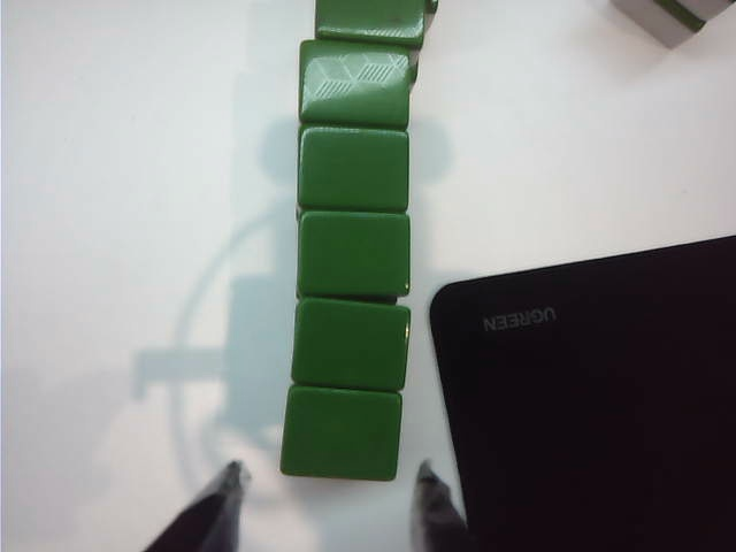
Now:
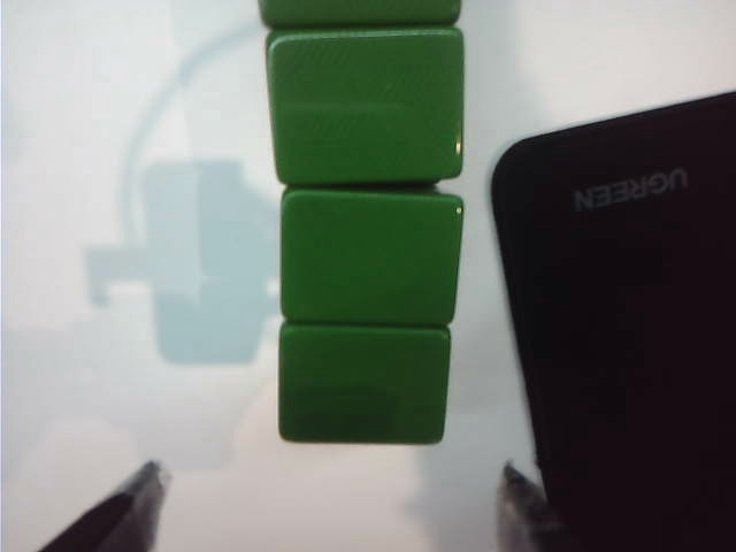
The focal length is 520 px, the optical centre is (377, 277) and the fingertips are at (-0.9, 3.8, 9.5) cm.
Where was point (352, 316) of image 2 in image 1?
[337, 381]
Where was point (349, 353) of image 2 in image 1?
[334, 408]
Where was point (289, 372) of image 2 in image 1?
[292, 419]
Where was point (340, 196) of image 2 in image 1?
[337, 302]
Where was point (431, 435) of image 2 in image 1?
[387, 474]
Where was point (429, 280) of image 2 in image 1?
[388, 359]
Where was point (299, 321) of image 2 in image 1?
[303, 383]
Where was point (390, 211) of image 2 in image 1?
[366, 313]
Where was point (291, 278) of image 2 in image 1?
[301, 356]
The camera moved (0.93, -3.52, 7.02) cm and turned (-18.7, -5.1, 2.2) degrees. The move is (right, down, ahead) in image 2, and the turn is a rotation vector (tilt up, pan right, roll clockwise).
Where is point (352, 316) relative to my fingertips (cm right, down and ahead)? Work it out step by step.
Match in image 1: (337, 381)
Lens distortion: small
Corrected for the turn = (337, 381) rotated by (18.7, 5.1, -2.2) degrees = (385, 210)
Shift in y = 210 − 316 = -106 px
Pixels from centre = 210 − 277 = -67 px
Depth = (focal length × move down − pixels from centre × move ahead) ÷ shift = (520 × (-3.52) − (-67) × 7.02) ÷ (-106) = (-1830.4 − (-470.34)) ÷ (-106) = -1360.06 ÷ (-106) = 12.8 cm
Right of the camera = (x − centre x) × depth ÷ focal length = (352 − 377) × 12.8 ÷ 520 = -0.6 cm
Down from the camera = (y − centre y) × depth ÷ focal length = (316 − 277) × 12.8 ÷ 520 = 1.0 cm
Offset = (right, down, depth) − fingertips = (-0.6, 1.0, 12.8) − (-0.9, 3.8, 9.5) = (0.3, -2.8, 3.3) cm
Between the fingers? no
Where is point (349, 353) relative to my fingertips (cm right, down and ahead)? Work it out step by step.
Match in image 1: (334, 408)
Lens distortion: small
Corrected for the turn = (334, 408) rotated by (18.7, 5.1, -2.2) degrees = (383, 236)
Shift in y = 236 − 353 = -117 px
Pixels from centre = 236 − 277 = -41 px
Depth = (focal length × move down − pixels from centre × move ahead) ÷ shift = (520 × (-3.52) − (-41) × 7.02) ÷ (-117) = (-1830.4 − (-287.82)) ÷ (-117) = -1542.58 ÷ (-117) = 13.2 cm
Right of the camera = (x − centre x) × depth ÷ focal length = (349 − 377) × 13.2 ÷ 520 = -0.7 cm
Down from the camera = (y − centre y) × depth ÷ focal length = (353 − 277) × 13.2 ÷ 520 = 1.9 cm
Offset = (right, down, depth) − fingertips = (-0.7, 1.9, 13.2) − (-0.9, 3.8, 9.5) = (0.2, -1.9, 3.7) cm
Between the fingers? no
